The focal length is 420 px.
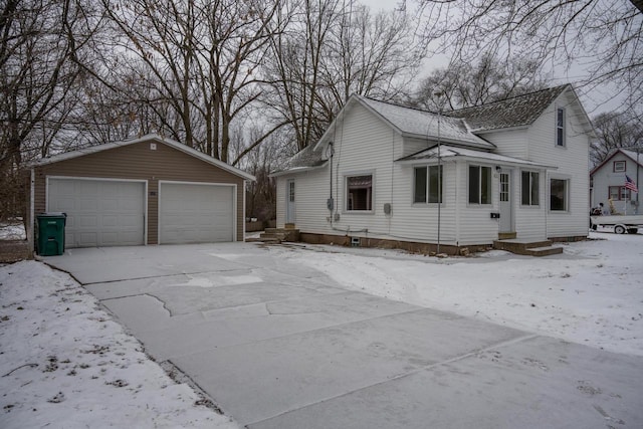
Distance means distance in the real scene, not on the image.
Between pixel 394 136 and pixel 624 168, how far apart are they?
113ft

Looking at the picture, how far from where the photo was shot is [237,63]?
31.0ft

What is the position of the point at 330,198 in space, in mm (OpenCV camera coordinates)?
(346, -651, 17172)

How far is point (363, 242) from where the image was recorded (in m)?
15.8

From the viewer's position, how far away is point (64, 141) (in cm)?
695

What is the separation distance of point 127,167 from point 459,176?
10.8 metres

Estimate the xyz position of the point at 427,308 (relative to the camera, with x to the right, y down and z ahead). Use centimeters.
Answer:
(158, 141, 633)

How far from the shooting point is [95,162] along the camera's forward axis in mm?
13758

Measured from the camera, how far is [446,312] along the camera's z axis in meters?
6.11

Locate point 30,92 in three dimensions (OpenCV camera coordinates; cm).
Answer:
(-413, -172, 602)

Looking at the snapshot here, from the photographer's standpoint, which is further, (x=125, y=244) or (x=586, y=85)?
(x=125, y=244)

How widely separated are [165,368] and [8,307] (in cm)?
363

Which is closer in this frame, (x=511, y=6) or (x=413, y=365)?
(x=413, y=365)

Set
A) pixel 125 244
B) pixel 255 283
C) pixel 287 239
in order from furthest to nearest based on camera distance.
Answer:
pixel 287 239, pixel 125 244, pixel 255 283

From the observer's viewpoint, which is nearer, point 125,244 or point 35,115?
point 35,115

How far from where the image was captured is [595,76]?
22.9ft

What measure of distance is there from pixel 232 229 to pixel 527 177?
1108 cm

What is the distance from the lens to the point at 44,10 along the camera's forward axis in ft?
18.3

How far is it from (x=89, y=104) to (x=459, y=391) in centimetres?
546

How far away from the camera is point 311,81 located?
25.4 m

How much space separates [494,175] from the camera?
13.6 metres

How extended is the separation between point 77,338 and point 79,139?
3.88 m

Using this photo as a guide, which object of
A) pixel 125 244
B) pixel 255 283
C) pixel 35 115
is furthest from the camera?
pixel 125 244
